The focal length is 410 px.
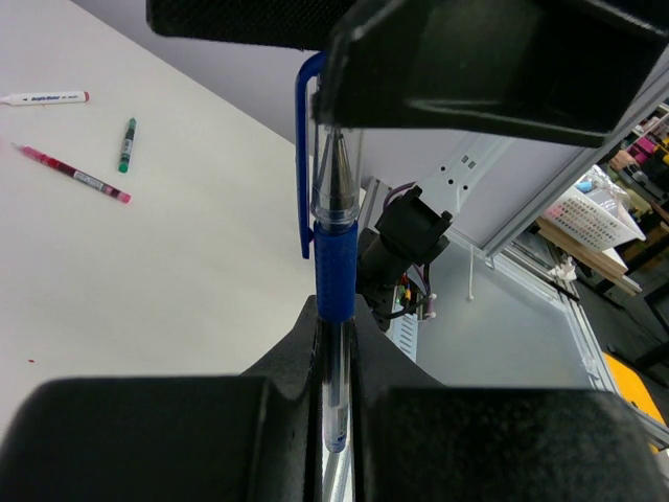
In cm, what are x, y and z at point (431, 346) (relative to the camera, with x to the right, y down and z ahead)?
(12.4, 12.9, 56.1)

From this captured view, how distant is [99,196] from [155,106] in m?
0.24

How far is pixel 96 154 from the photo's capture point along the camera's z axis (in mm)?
480

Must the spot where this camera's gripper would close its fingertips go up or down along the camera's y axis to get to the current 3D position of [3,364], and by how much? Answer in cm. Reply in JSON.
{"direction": "down", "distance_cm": 6.1}

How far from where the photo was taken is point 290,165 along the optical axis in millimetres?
703

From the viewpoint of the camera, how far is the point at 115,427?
0.03 metres

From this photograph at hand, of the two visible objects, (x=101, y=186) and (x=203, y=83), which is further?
(x=203, y=83)

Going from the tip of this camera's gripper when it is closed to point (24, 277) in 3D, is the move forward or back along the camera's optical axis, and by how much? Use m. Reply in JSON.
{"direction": "forward", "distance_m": 0.189}

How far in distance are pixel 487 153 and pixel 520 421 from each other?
18.82 inches

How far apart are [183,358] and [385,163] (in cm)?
59.1

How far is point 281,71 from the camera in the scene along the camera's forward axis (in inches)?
29.80

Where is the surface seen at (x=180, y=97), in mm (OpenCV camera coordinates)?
(-263, -254, 668)

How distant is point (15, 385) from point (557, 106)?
36.1 centimetres

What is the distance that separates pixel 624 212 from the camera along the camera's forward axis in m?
0.99

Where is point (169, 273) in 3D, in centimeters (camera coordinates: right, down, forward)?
(-17.5, 2.1, 42.0)

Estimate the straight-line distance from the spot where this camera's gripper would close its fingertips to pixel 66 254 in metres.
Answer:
0.34

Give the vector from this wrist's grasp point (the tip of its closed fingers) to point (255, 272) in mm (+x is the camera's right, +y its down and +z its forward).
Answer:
(-99, 5, 337)

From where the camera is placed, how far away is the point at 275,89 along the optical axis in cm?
77.7

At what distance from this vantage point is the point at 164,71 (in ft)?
2.29

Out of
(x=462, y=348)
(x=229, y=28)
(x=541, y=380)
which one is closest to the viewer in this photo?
(x=229, y=28)

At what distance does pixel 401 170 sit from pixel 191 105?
0.41 m

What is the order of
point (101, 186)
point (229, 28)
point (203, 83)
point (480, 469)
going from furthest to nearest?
point (203, 83), point (101, 186), point (229, 28), point (480, 469)

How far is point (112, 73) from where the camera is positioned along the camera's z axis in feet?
2.01

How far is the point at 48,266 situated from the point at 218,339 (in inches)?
6.36

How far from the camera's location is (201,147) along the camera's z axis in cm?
60.1

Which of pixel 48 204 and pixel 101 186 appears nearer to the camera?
pixel 48 204

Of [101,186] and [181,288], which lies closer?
[181,288]
